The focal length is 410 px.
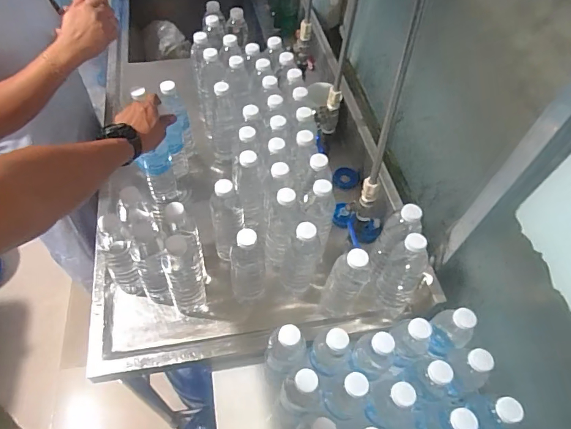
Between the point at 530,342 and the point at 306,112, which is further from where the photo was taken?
the point at 306,112

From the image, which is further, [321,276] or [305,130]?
[321,276]

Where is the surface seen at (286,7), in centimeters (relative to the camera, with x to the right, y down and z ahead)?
(-0.1, -63.9, 125.9)

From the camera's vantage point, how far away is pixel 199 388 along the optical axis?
3.897 feet

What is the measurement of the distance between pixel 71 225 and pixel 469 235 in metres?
1.04

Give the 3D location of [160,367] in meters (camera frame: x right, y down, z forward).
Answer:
(-0.226, 0.274, 0.714)

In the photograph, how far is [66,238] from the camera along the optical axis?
1.18 m

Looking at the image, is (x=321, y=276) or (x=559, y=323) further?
(x=321, y=276)

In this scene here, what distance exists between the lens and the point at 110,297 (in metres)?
0.78

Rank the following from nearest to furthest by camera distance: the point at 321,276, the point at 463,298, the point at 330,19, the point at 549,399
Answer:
the point at 549,399 < the point at 463,298 < the point at 321,276 < the point at 330,19

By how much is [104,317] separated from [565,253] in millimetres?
736

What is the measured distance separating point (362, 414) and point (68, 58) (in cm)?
76.8

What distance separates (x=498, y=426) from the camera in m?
0.61

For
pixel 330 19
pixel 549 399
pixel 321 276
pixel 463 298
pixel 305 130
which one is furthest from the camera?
pixel 330 19

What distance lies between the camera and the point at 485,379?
0.63 metres

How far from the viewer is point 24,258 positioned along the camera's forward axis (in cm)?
161.1

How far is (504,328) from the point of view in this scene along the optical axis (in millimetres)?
638

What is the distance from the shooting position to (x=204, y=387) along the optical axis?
1177 millimetres

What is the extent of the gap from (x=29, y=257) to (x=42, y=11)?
1.14 metres

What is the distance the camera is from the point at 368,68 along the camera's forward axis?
1.07 meters

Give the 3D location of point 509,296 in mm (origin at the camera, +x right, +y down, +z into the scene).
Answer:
(337, 124, 641)

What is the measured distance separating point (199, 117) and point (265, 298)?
1.735ft

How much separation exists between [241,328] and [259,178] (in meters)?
0.29
